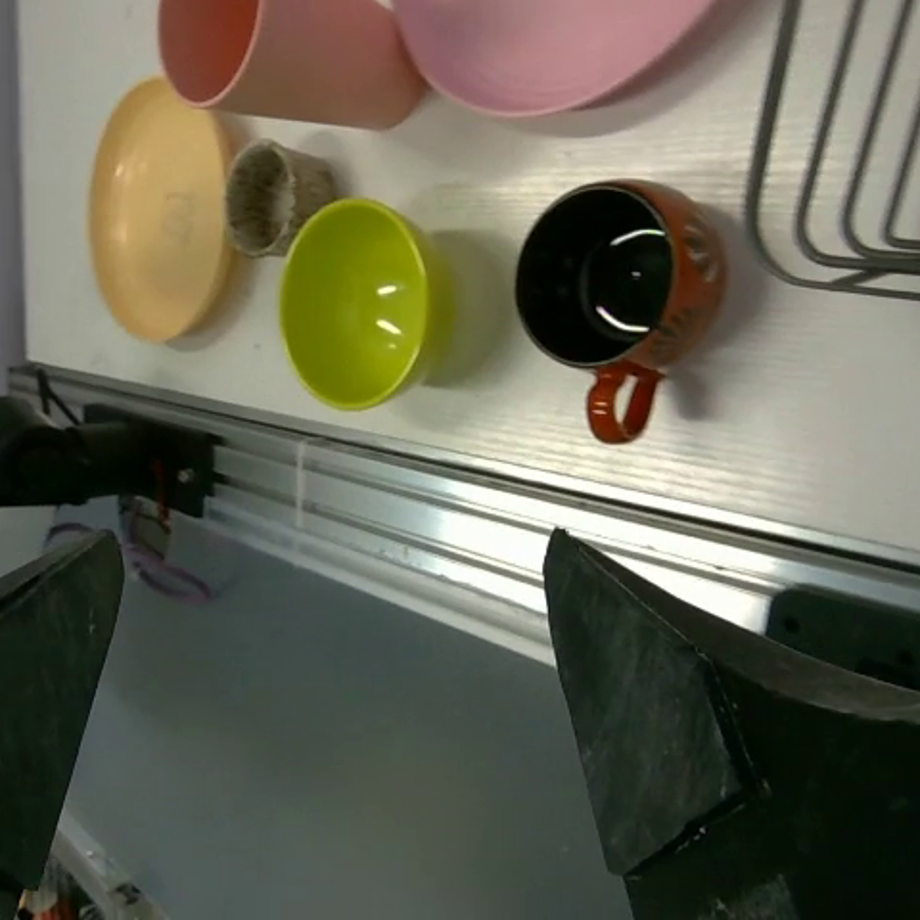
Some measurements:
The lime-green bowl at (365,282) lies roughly 0.319 m from the fingertips.
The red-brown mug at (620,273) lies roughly 0.245 m from the fingertips.
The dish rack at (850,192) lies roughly 0.271 m from the fingertips.
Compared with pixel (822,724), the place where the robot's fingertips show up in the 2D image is higher.
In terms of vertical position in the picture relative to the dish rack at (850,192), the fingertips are further down.
